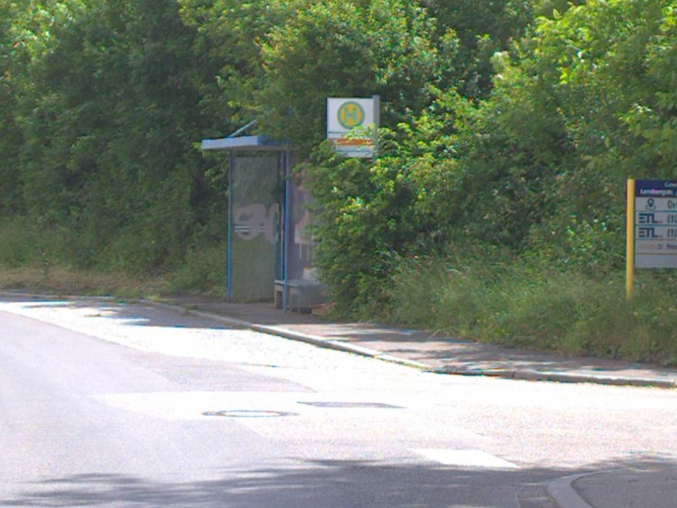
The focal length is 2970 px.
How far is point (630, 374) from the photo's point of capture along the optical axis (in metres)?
32.8

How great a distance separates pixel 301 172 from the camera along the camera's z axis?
52.5m

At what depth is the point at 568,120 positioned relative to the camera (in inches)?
1637

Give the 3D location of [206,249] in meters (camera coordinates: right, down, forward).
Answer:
(-2.76, -0.11, 62.14)

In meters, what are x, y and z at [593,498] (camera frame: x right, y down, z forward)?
(1.36, 1.29, 15.85)

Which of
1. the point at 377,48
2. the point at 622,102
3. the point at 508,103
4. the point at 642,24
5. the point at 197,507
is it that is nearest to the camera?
the point at 197,507

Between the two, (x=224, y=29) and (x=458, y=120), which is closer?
(x=458, y=120)

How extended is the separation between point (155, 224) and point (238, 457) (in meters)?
48.7

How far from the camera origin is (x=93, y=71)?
6323cm

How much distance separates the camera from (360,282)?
45.8m

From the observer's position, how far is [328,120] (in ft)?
152

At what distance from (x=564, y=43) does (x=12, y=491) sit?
2258 cm

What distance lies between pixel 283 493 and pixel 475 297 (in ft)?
83.8

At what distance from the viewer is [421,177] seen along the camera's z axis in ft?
148

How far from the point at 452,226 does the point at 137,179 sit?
24.9 metres

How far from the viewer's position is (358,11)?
152 ft

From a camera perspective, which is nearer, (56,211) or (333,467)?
(333,467)

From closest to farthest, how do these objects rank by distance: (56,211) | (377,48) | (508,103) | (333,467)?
(333,467)
(508,103)
(377,48)
(56,211)

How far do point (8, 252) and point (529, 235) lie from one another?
33.6 meters

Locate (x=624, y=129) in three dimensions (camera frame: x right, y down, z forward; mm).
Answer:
(3905, -1683, 40595)

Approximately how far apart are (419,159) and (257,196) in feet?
25.7

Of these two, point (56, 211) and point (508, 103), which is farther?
point (56, 211)

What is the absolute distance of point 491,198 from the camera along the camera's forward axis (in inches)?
1712
